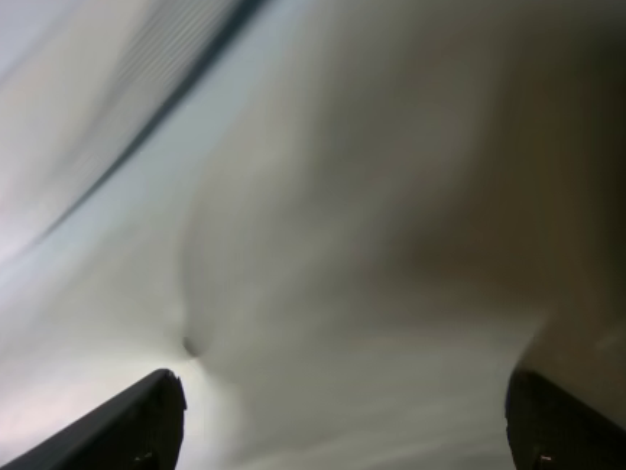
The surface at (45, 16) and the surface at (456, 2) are 7.9 centimeters apart.
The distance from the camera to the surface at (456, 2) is 7.2 centimeters.
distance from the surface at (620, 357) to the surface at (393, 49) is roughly 7.4 centimeters
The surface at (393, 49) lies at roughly 7.8 centimeters from the camera.
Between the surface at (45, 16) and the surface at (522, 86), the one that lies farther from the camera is the surface at (45, 16).
